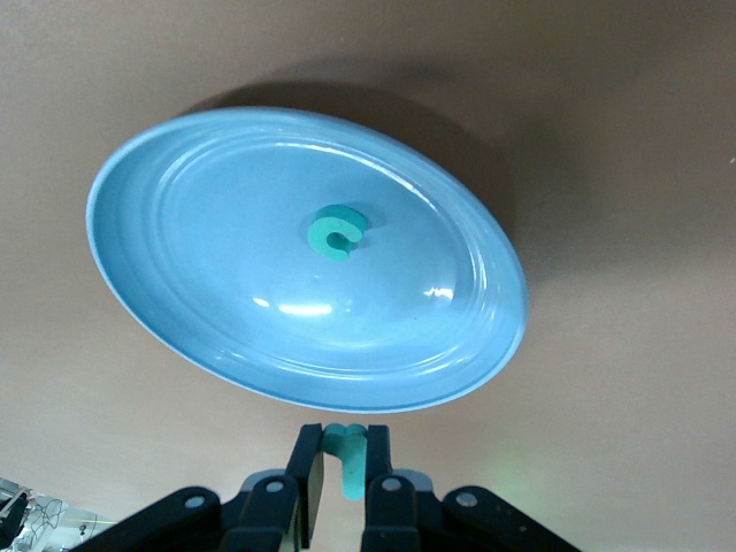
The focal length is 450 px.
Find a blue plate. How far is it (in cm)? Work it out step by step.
Position in the image: (205, 209)
Edge pixels: (93, 187), (522, 330)
Apparent size = √((522 - 93)² + (330 - 187)²) = 452 px
Actual size ≈ 17.9 cm
Distance from the camera = focal length · actual size / apparent size = 450 · 17.9 / 452 = 17.8 cm
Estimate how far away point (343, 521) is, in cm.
58.4
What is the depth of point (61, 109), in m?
0.18
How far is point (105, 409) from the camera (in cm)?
41.2
